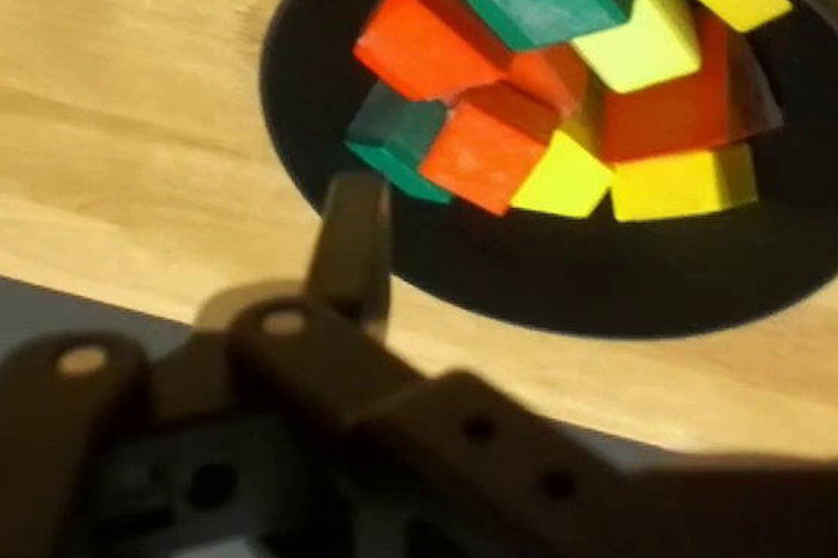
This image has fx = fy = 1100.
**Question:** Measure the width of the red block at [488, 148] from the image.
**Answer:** 2.8 cm

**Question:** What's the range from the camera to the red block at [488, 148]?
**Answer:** 30.9 cm

